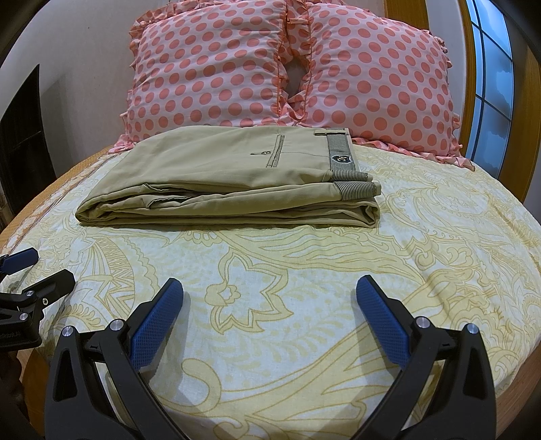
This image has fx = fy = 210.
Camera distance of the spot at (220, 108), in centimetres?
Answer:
around 38.4 cm
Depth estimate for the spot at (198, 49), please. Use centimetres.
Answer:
around 33.9 cm
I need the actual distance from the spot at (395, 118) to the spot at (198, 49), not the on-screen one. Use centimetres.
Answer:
around 46.4 cm
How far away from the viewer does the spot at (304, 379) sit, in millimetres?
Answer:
around 74 mm
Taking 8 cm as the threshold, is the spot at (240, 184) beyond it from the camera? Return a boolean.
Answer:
true
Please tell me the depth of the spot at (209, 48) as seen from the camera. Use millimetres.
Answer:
around 339 mm
